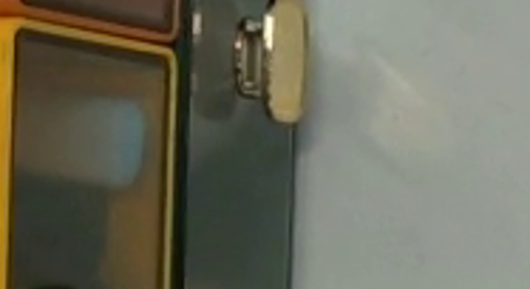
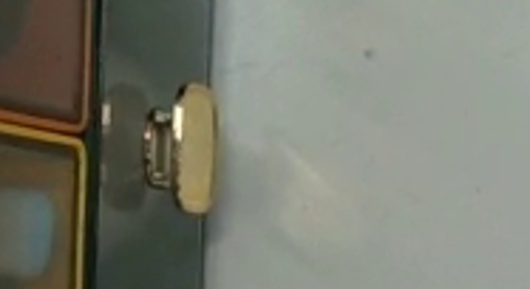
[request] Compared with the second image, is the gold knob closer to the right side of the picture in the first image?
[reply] yes
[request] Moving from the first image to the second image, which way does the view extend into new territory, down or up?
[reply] up
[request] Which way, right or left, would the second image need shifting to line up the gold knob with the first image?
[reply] right
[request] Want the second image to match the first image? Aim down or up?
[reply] down
